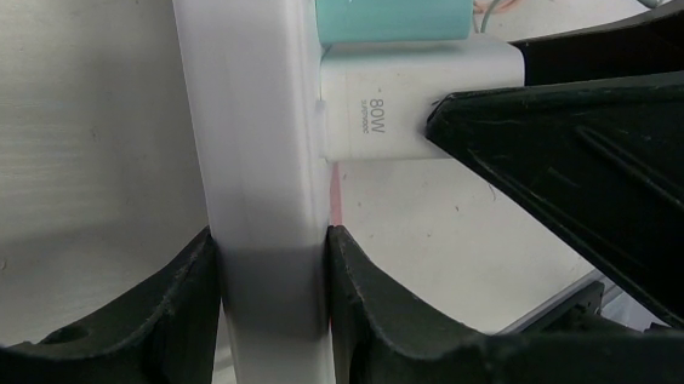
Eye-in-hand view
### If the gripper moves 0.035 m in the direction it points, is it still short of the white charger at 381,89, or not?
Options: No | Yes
No

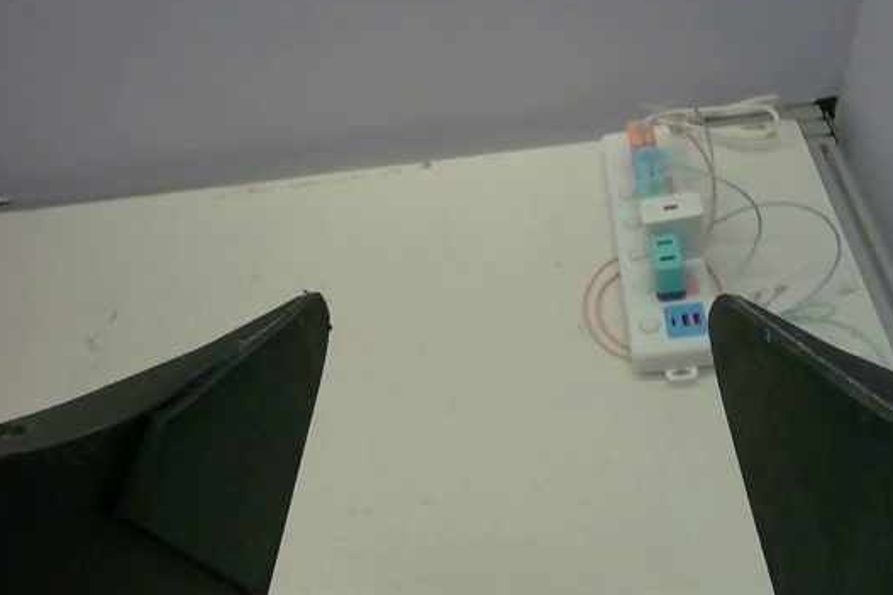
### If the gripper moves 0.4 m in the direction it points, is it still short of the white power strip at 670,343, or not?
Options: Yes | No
No

